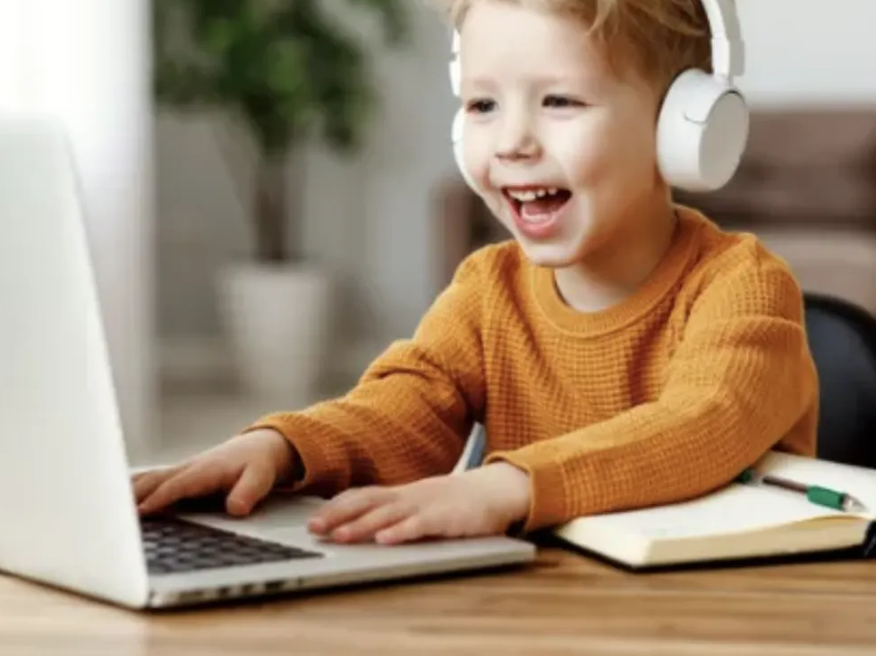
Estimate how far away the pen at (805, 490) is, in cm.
192.0
